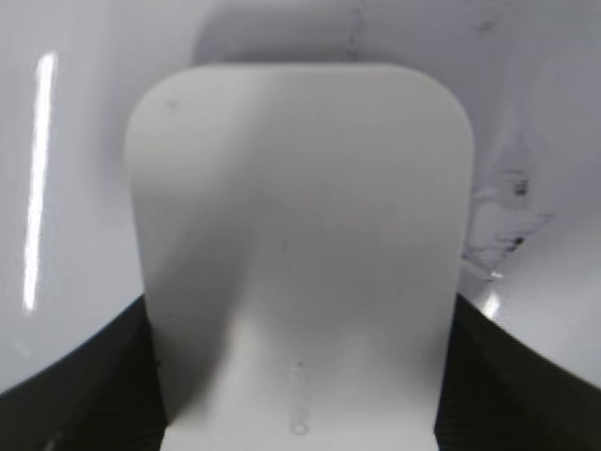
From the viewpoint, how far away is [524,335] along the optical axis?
13.7 cm

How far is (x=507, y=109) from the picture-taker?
109mm

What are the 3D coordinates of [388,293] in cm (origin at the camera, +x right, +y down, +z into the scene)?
(1.6, 1.6, 8.9)

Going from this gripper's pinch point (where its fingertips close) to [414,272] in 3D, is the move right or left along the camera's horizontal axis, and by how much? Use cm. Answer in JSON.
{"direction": "right", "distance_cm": 2.2}

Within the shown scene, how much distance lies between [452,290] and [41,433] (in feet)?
0.232

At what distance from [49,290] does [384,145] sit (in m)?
0.128

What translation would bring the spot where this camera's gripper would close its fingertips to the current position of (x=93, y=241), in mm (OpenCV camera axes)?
(-63, -15, 21)

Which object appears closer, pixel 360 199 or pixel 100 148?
pixel 360 199

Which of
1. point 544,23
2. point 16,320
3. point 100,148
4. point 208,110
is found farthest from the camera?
point 16,320

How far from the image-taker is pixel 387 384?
0.315 ft

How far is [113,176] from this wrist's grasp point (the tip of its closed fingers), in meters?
0.063

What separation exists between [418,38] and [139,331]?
86 mm

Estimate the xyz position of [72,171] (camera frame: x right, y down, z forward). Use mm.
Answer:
(-65, -10, 131)

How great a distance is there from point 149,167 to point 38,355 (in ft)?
0.414

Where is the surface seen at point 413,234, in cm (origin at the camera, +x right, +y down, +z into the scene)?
(2.0, 0.5, 8.5)

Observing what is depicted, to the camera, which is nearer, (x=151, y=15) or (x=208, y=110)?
(x=208, y=110)

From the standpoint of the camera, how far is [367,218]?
84 millimetres

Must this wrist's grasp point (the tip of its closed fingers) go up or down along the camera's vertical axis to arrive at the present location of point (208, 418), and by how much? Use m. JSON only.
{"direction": "down", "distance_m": 0.020}

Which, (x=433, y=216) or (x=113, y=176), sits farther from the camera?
(x=113, y=176)

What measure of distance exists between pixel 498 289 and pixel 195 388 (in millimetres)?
86

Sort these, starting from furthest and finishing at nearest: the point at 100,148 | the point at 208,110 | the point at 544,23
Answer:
the point at 100,148
the point at 544,23
the point at 208,110

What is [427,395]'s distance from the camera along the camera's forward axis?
98 mm

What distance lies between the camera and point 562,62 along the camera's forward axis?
10.3 cm

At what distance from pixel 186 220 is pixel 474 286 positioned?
0.087m

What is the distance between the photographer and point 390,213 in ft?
0.274

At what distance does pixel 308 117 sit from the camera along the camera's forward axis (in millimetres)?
79

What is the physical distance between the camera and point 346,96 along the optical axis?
3.05 inches
